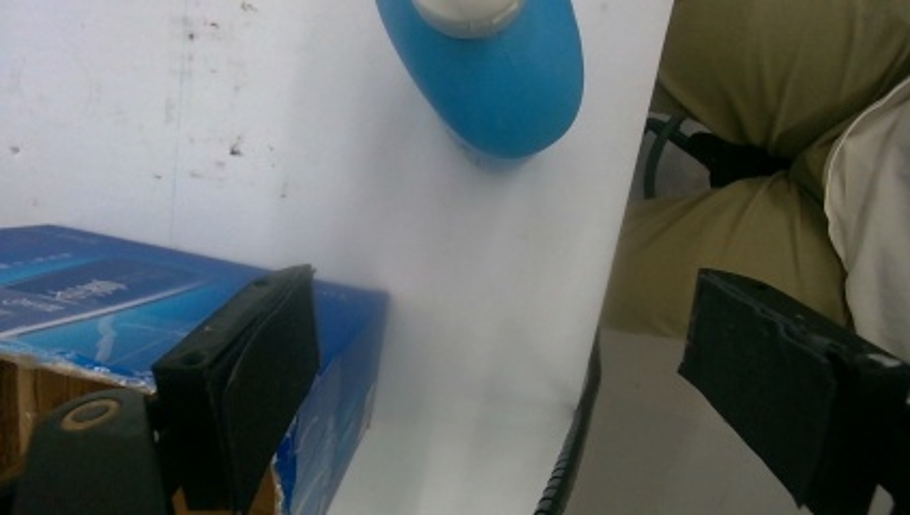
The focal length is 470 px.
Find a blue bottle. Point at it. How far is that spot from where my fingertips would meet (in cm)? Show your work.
Where the fingertips would meet: at (495, 288), depth ≈ 11.4 cm
Blue bottle: at (494, 67), depth ≈ 12.6 cm
Forward = object depth - fingertip depth = 12.6 - 11.4 = 1.2 cm
Right of the fingertips ≈ 0.1 cm
Down from the fingertips ≈ -5.9 cm
Straight-line distance = √(forward² + right² + down²) = √(1.2² + 0.1² + (-5.9)²) = 6.0 cm
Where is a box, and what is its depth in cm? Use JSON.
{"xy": [86, 333], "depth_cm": 17.7}
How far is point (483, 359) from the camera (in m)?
0.320
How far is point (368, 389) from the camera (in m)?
0.294
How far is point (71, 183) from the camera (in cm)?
31.7
